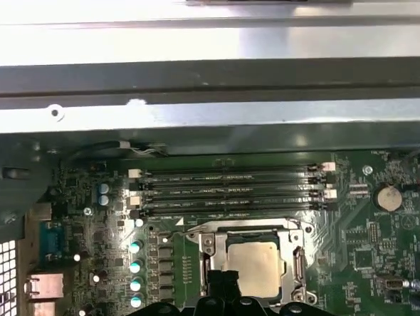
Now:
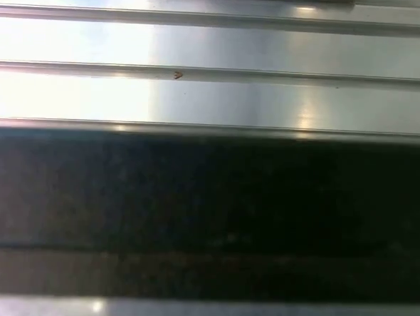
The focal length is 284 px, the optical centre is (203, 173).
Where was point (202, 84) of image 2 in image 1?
hidden
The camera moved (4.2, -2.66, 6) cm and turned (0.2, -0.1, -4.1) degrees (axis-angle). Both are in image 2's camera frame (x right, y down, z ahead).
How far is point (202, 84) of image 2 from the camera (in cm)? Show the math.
Same point in image 1: hidden, so can't triangulate
Depth by eye ≈ 19.9 cm
